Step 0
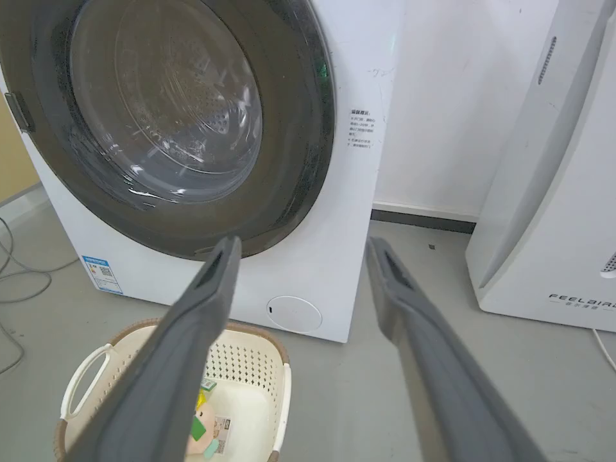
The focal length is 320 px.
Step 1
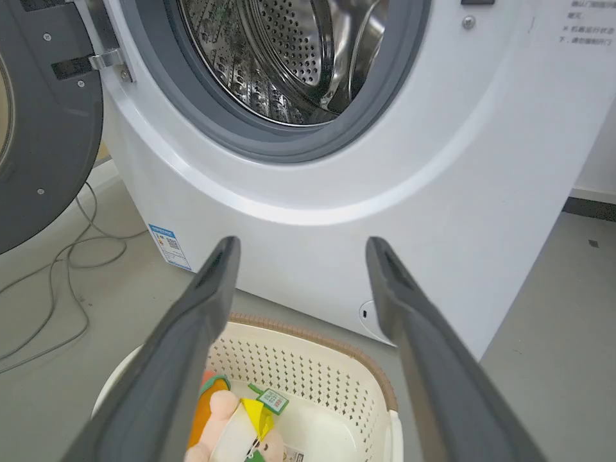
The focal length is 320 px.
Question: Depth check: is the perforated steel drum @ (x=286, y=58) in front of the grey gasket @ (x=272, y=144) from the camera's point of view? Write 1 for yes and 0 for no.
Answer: 0

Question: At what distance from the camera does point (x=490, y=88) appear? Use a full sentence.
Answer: The distance from the camera to point (x=490, y=88) is 24.2 cm.

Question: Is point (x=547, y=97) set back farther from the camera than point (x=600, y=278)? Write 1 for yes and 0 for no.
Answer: 0

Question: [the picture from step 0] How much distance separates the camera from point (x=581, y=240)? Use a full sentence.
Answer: Judging by eye, point (x=581, y=240) is 57.0 cm from the camera.

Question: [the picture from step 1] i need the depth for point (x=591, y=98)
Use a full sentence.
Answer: Point (x=591, y=98) sits 20.9 cm from the camera.

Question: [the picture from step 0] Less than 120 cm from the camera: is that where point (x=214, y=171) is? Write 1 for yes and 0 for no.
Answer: 1

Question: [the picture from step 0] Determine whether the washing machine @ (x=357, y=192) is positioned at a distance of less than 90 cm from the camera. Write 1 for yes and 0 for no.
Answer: 1

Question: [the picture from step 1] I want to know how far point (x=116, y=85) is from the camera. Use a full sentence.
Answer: The camera is separated from point (x=116, y=85) by 41.3 cm.

